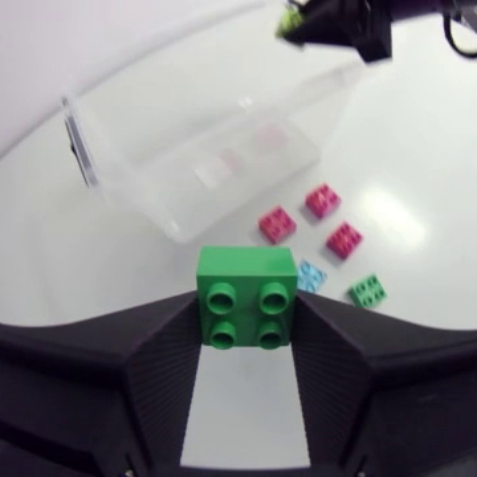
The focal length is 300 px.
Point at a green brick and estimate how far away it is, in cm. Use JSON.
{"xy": [245, 273], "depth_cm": 9.3}
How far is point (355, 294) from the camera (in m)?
0.299
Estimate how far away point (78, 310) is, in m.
0.321
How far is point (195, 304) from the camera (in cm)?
9.0
